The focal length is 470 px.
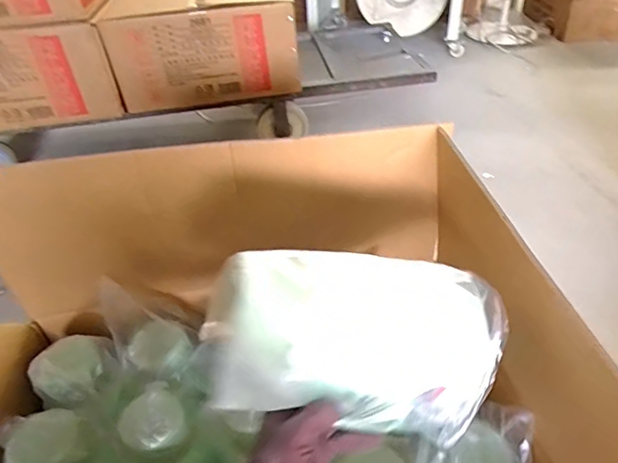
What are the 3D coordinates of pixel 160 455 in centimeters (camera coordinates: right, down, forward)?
(-18.4, 28.0, 61.0)

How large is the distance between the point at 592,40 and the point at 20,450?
109.08 inches

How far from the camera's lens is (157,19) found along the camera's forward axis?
117.7 centimetres

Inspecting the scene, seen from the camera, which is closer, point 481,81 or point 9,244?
point 9,244

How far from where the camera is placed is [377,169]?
674 mm

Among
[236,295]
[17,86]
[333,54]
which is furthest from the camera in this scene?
[333,54]

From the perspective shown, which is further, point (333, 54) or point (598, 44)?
point (598, 44)

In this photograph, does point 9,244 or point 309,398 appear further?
point 9,244

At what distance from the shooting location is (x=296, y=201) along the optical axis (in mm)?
722

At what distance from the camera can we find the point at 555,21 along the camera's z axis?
2.342 metres

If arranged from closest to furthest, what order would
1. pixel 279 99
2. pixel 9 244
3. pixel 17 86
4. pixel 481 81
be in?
pixel 9 244 → pixel 17 86 → pixel 279 99 → pixel 481 81

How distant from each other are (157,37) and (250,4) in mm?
246

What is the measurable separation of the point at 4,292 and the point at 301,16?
1.655 m

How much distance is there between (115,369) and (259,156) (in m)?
0.355

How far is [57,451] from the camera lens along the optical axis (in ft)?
1.938

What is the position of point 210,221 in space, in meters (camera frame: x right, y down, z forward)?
(-0.150, -0.016, 0.741)

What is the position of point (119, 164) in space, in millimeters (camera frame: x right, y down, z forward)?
(-240, -86, 619)

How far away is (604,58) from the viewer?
84.41 inches

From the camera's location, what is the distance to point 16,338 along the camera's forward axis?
2.422 feet

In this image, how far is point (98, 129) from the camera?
133.2 cm

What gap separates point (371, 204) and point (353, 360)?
1.122ft

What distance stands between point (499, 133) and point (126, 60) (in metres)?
1.250

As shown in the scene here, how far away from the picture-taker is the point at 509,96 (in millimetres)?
1938
